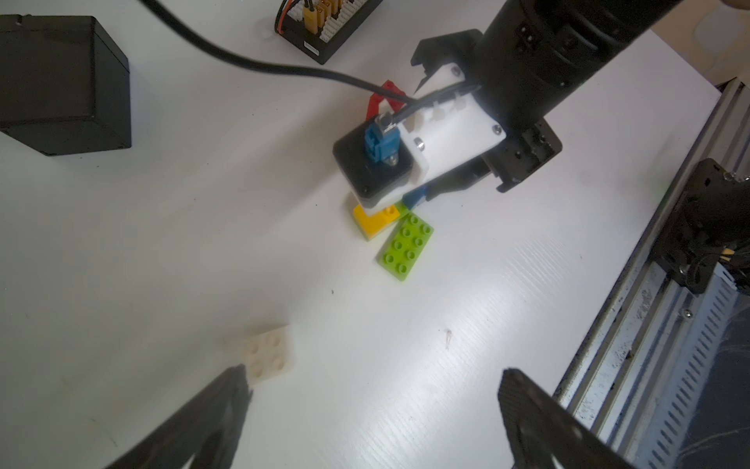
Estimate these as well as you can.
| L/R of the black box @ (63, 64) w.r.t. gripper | left |
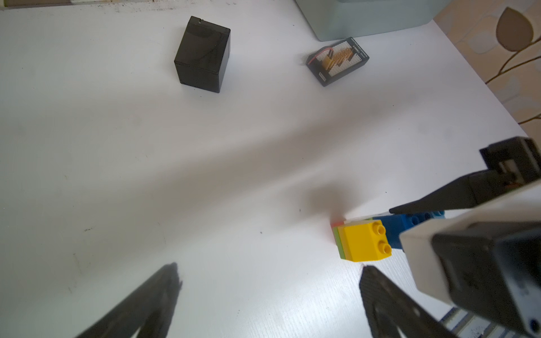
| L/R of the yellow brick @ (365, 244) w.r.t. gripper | right |
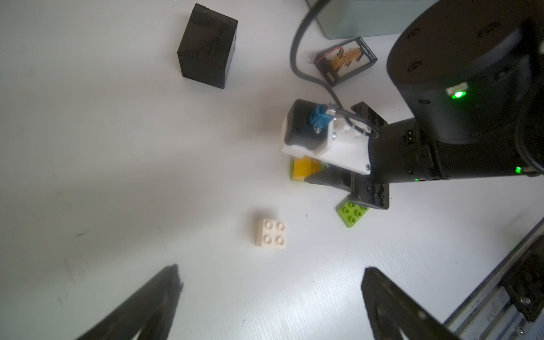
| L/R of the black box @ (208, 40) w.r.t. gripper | left |
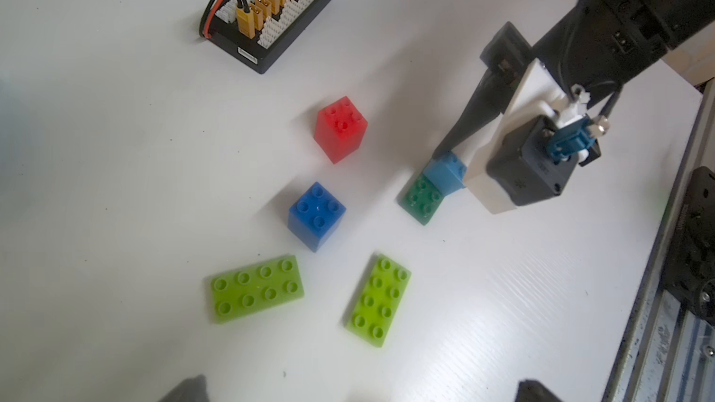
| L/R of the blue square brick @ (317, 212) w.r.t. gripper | left |
